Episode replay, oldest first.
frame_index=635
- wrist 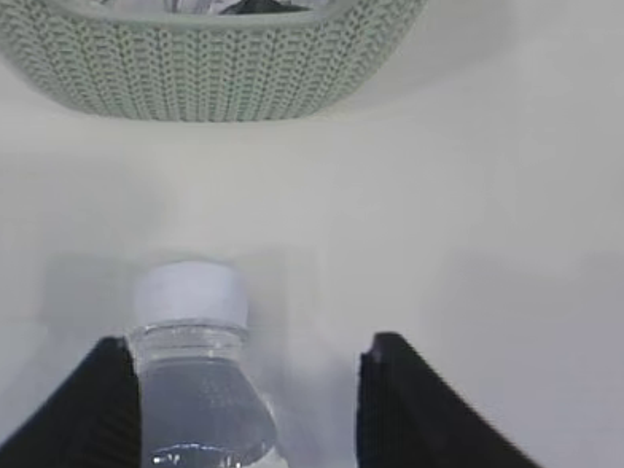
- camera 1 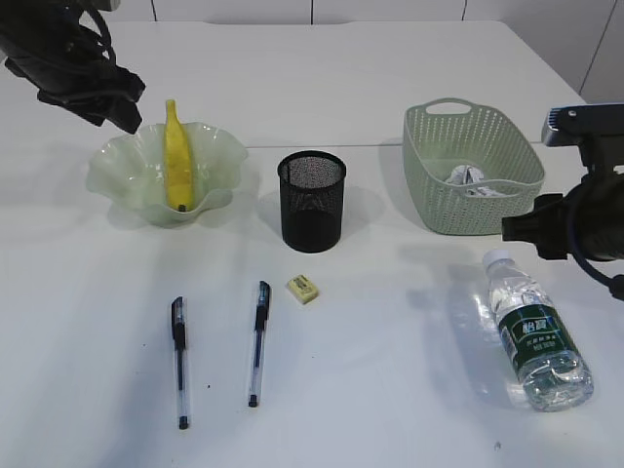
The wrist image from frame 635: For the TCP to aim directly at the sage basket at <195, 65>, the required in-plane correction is 12mm to the left and 14mm up.
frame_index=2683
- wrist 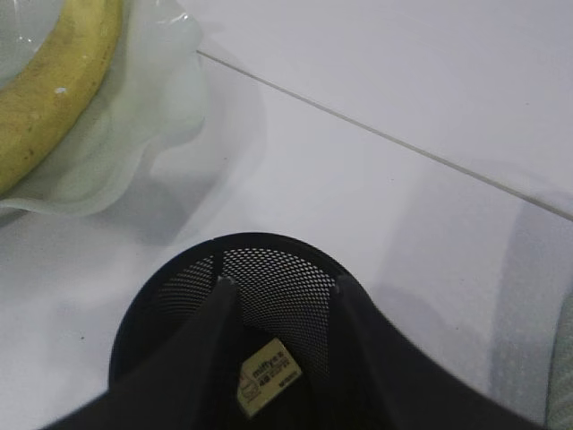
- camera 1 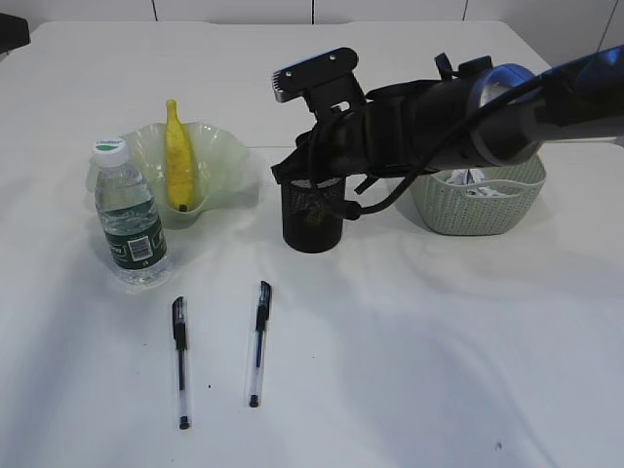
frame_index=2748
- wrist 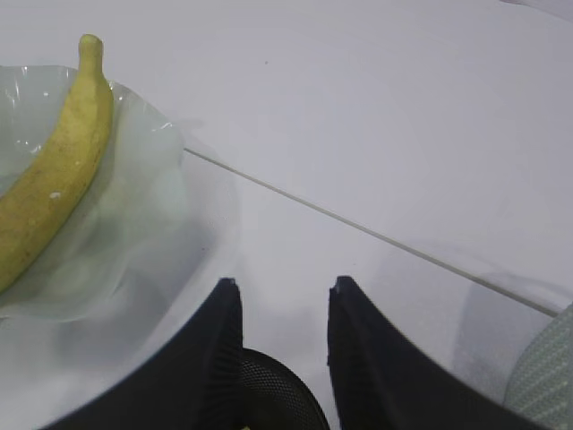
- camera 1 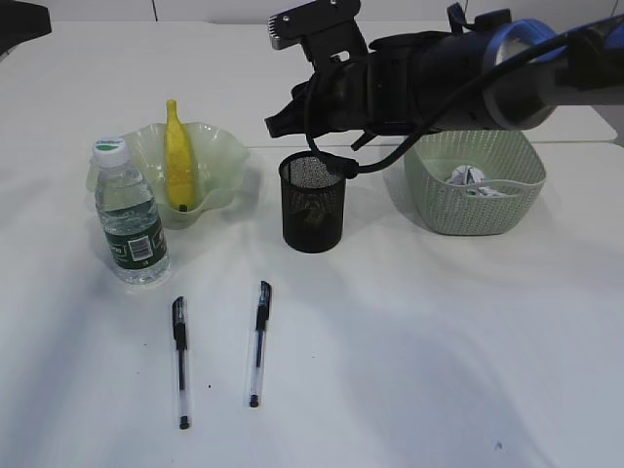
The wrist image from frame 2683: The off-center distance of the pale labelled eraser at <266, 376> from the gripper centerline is 8mm to the left.
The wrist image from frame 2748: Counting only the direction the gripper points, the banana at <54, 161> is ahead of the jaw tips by 200mm.
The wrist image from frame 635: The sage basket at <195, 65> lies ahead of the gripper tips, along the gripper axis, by 120mm.
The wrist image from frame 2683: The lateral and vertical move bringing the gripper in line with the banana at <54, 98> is 133mm to the left and 18mm up.
